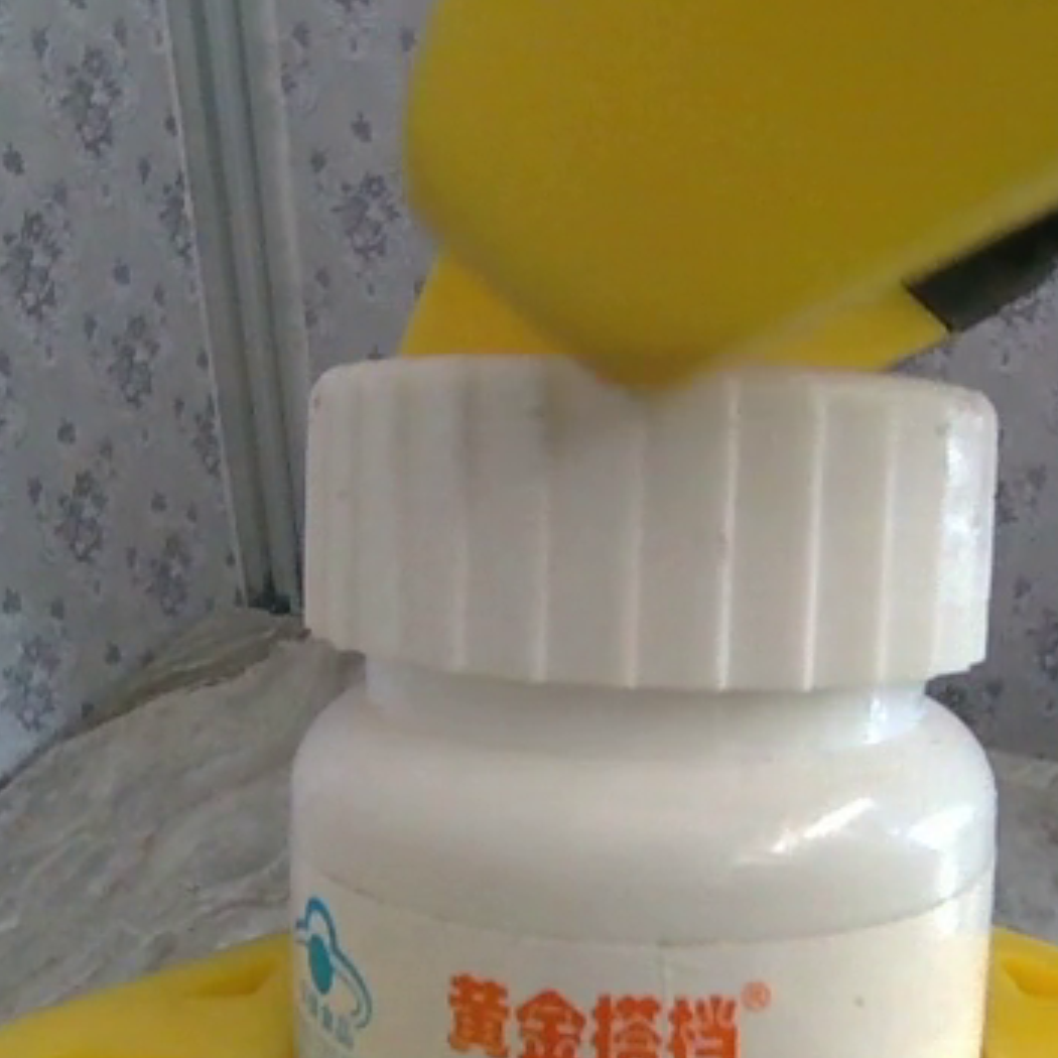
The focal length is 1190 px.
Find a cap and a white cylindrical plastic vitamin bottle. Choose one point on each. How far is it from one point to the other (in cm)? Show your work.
Cap: pixel (524, 518), depth: about 5.6 cm
White cylindrical plastic vitamin bottle: pixel (645, 817), depth: about 5.6 cm
Offset across the image: about 1.5 cm
Depth offset = 5.6 - 5.6 = 0.0 cm
Distance = sqrt(offset across the image^2 + depth offset^2) = sqrt(1.5^2 + 0.0^2) = 1.5 cm
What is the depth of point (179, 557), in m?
0.689
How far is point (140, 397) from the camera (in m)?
0.634
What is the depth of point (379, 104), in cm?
62.6
